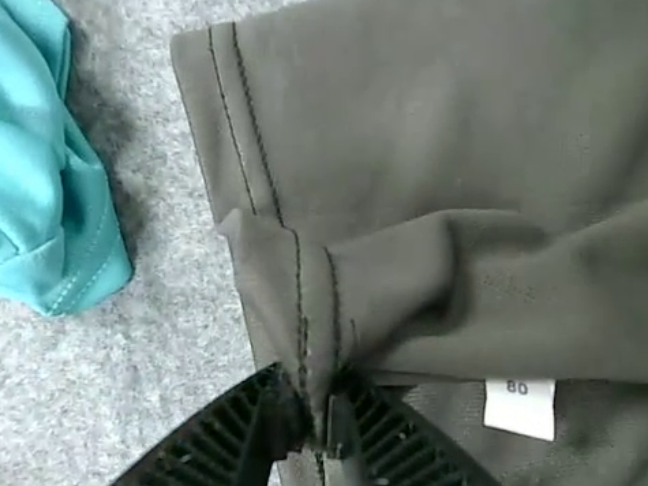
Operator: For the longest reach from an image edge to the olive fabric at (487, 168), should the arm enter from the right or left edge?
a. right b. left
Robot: b
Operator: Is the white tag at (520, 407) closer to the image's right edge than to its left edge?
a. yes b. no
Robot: a
